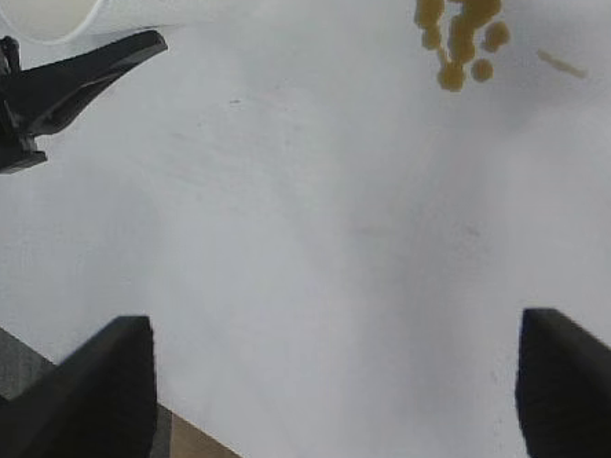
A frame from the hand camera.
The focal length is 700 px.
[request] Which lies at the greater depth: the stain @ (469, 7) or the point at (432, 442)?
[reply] The point at (432, 442).
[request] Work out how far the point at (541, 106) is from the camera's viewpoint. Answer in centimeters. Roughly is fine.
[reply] Roughly 29 centimetres.
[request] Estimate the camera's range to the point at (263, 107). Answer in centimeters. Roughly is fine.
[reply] Roughly 37 centimetres.
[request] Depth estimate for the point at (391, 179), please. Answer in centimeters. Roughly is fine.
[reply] Roughly 33 centimetres.
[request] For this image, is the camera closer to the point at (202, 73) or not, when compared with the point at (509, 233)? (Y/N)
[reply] N.
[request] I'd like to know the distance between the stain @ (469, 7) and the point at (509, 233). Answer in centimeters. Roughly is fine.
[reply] Roughly 10 centimetres.
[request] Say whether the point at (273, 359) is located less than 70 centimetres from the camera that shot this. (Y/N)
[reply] Y.
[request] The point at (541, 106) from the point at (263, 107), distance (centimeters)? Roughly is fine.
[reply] Roughly 14 centimetres.
